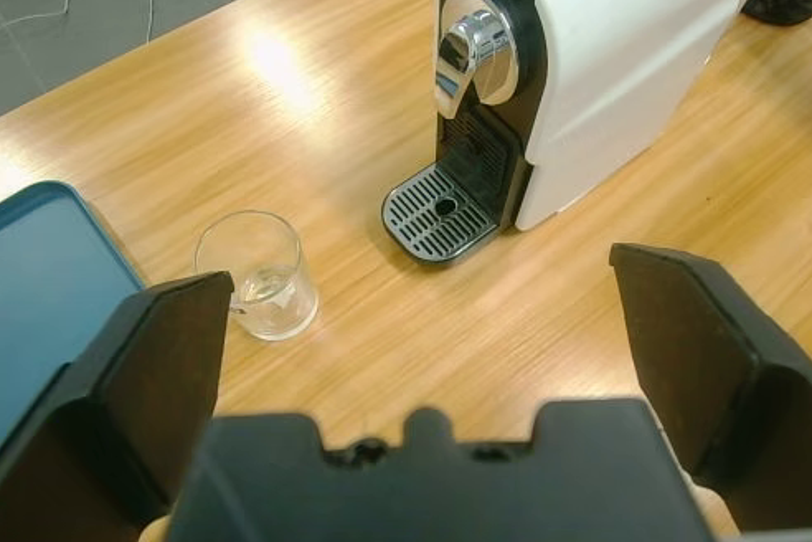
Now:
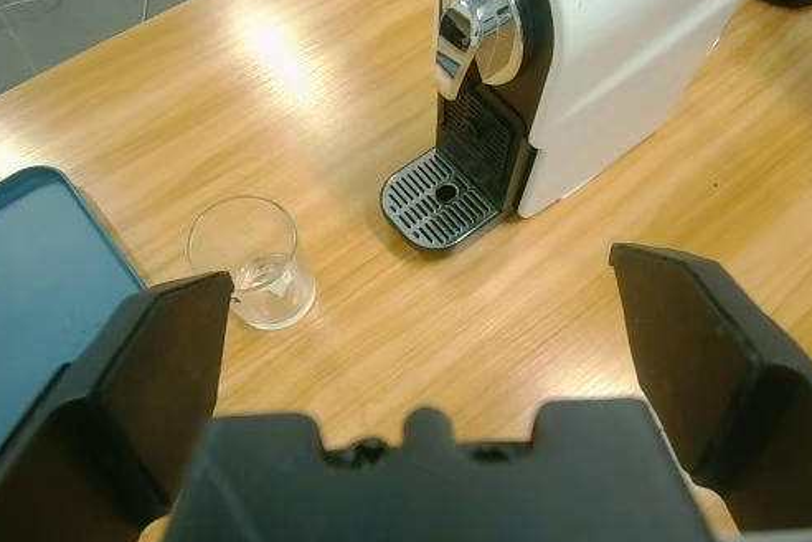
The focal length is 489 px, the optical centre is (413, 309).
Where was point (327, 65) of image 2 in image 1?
[330, 83]
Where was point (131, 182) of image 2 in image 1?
[138, 197]
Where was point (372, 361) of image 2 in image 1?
[373, 370]
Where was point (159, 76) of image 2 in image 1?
[166, 94]
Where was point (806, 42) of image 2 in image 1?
[796, 58]
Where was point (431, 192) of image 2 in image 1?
[431, 206]
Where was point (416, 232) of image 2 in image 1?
[417, 244]
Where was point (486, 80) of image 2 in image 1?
[483, 100]
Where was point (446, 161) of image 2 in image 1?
[445, 176]
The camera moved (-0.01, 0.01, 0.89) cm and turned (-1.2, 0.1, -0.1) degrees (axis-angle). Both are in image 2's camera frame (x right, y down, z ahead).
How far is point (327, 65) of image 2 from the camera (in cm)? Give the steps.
Match in image 1: (330, 83)
Lens distortion: small
Without the rotation = (330, 83) rotated by (1.2, -0.1, 0.1) degrees = (329, 70)
Disparity in y = 70 − 65 = 5 px, too small to triangulate
Depth by eye ≈ 48.5 cm
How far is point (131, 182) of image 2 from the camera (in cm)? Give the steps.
Match in image 1: (138, 197)
Lens distortion: small
Without the rotation = (138, 197) rotated by (1.2, -0.1, 0.1) degrees = (136, 186)
Disparity in x = 136 − 131 = 5 px, too small to triangulate
Depth by eye ≈ 43.3 cm
